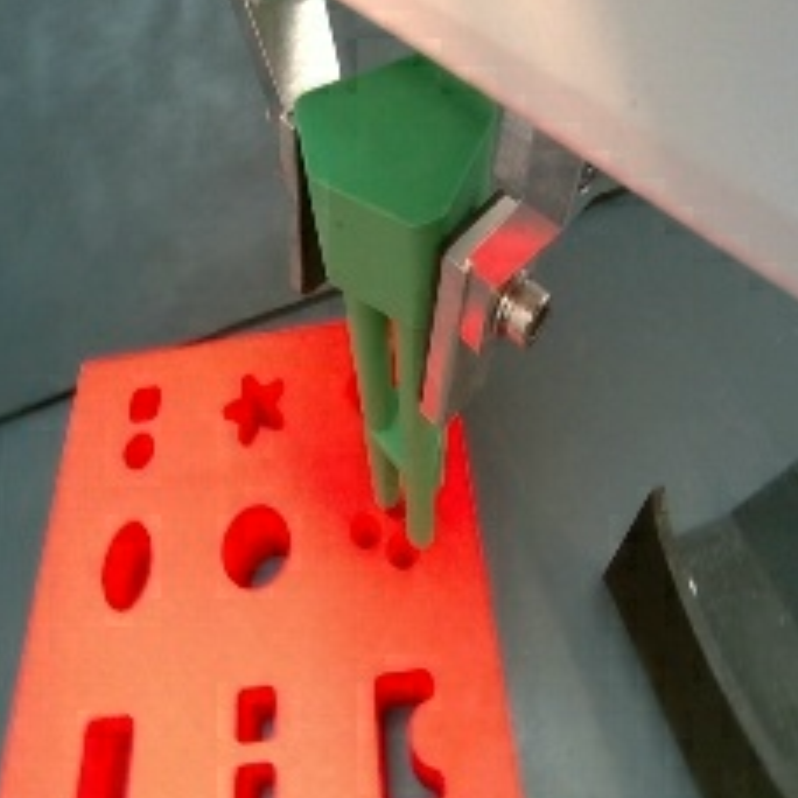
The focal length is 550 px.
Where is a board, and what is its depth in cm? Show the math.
Position in the image: (169, 631)
Edge pixels: (33, 600), (488, 600)
Span in pixels = 488 - 33 = 455 px
True span ≈ 23.1 cm
Depth = focal length × true span / span in pixels = 550 × 23.1 / 455 = 27.9 cm
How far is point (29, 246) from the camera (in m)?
0.38
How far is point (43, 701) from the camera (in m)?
0.26
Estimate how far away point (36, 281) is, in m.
0.38
